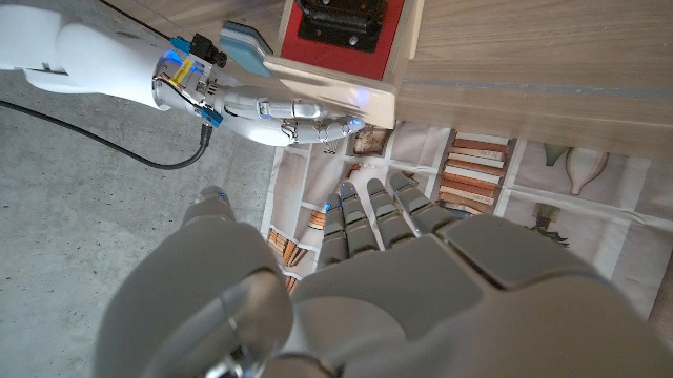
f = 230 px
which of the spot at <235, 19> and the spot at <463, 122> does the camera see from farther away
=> spot at <463, 122>
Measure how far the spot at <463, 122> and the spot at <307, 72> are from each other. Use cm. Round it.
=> 50
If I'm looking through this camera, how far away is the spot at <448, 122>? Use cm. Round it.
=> 62
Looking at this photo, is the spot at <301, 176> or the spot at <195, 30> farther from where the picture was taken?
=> spot at <301, 176>
